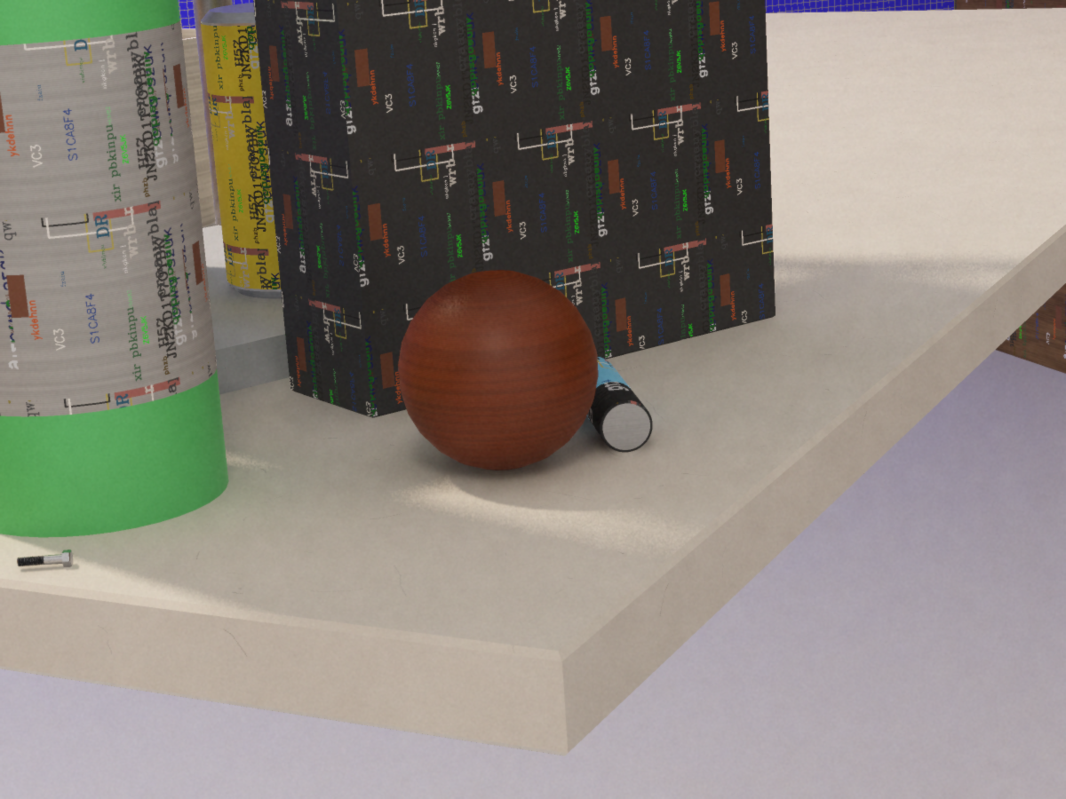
Figure out whether the bolt near x=48, y=559 or pixel x=322, y=314 is nearer the camera. the bolt near x=48, y=559
Figure out whether the ball near x=497, y=369 or pixel x=664, y=158 is nearer the camera. the ball near x=497, y=369
Figure out whether pixel x=907, y=162 or pixel x=113, y=288 is nearer the camera. pixel x=113, y=288
Figure out whether pixel x=2, y=354 or pixel x=134, y=771 is nearer the camera. pixel x=2, y=354
Figure out whether pixel x=672, y=750 or the battery near x=618, y=411 is nearer the camera. the battery near x=618, y=411
Quick check: how far is the battery near x=618, y=411 from the ball near x=497, y=369? 6.1 centimetres
